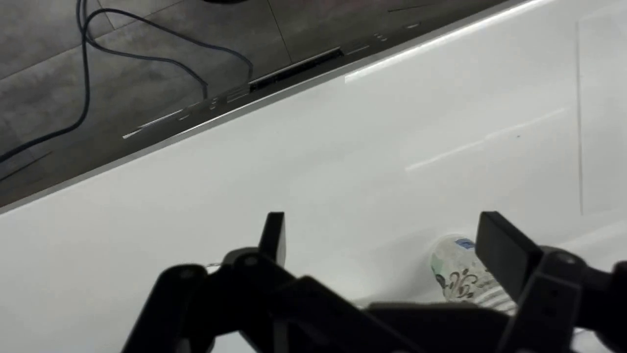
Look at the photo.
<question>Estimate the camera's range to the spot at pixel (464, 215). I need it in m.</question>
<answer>0.426 m</answer>
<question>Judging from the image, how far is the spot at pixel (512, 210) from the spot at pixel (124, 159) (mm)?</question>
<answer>442 mm</answer>
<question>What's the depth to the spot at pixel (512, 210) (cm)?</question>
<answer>43.0 cm</answer>
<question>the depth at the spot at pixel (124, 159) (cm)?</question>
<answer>37.5 cm</answer>
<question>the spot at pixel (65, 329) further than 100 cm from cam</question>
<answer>no</answer>
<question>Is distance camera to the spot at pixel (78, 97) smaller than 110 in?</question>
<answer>yes</answer>
